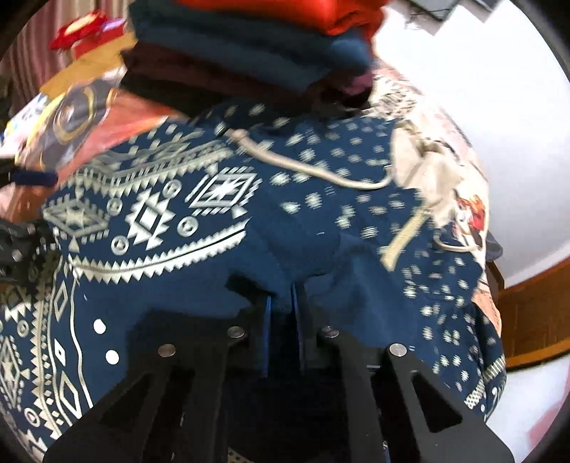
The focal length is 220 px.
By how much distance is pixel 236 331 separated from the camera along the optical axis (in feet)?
0.246

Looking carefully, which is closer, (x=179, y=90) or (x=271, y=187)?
(x=271, y=187)

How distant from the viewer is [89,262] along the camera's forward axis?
94 millimetres

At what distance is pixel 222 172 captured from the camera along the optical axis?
0.482 ft

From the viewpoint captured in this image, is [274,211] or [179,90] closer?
[274,211]

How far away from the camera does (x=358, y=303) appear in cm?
12.3

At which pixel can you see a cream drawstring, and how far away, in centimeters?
(302, 167), 16.9 centimeters

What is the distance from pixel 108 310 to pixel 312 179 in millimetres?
169

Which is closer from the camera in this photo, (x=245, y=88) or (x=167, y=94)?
(x=245, y=88)

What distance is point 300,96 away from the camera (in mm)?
170

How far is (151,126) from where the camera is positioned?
0.189 meters

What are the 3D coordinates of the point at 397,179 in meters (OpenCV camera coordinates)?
(0.131, -0.062, 0.210)

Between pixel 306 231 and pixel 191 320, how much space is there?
9.1 cm

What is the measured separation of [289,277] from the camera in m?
0.127

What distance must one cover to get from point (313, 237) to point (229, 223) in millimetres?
55

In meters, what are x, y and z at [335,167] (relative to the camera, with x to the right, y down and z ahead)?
(0.051, -0.060, 0.183)

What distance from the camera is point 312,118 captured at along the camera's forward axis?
7.54 inches

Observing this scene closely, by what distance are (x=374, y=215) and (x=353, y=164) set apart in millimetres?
55

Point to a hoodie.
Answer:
[249, 46]
